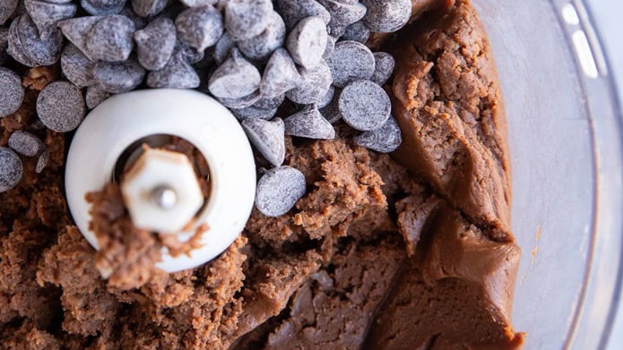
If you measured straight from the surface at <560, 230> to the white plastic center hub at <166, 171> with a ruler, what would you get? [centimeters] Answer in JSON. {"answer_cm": 10.3}
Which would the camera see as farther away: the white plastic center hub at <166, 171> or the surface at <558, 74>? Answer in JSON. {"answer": "surface at <558, 74>"}
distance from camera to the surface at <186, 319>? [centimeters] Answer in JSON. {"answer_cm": 22.5}
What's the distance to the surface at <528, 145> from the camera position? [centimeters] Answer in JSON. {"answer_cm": 25.4}
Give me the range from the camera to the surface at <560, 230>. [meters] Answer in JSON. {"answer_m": 0.250}
